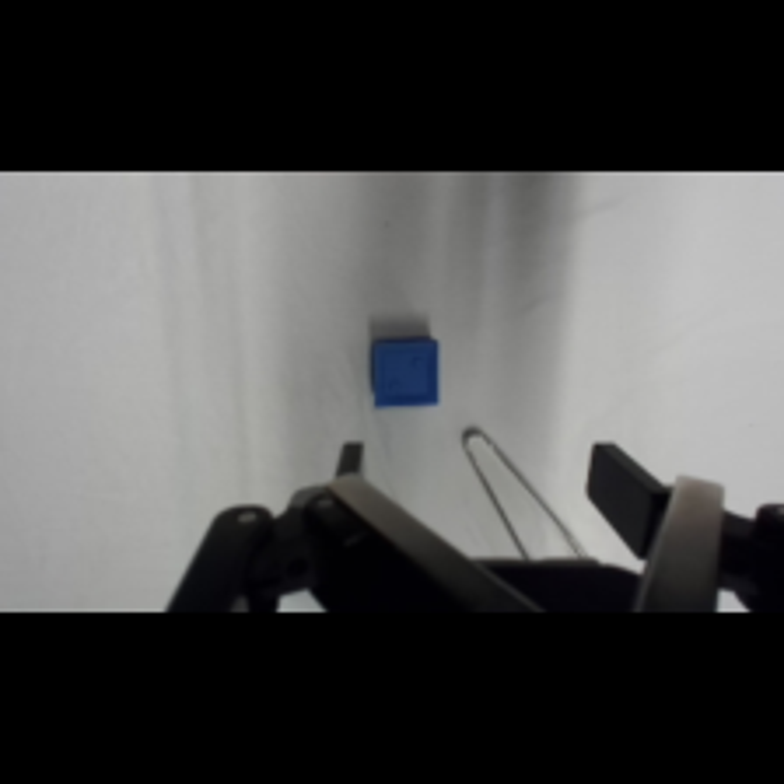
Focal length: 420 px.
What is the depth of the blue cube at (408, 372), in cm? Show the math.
Physical span ≈ 5.5 cm
Opposite edges: (372, 375), (435, 371)
Span in pixels = √((435 - 372)² + (375 - 371)²) = 63 px
Depth = focal length · physical span / span in pixels = 420 · 5.5 / 63 = 36.7 cm
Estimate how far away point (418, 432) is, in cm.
42.6
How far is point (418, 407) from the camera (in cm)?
42.1
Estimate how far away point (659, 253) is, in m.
0.406
